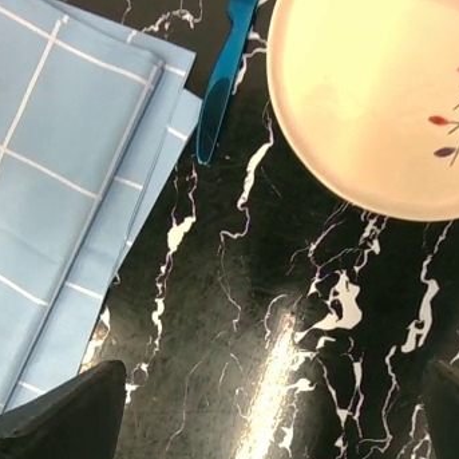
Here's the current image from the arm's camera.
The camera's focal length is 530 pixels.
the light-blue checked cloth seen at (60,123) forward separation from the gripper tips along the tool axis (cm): 24.7
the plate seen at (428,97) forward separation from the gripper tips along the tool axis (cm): 24.0
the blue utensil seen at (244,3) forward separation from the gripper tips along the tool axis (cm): 29.9
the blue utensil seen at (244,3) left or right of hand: left
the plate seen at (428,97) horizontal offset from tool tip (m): right: 0.101
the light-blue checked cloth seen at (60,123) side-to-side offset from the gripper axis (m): left: 0.148
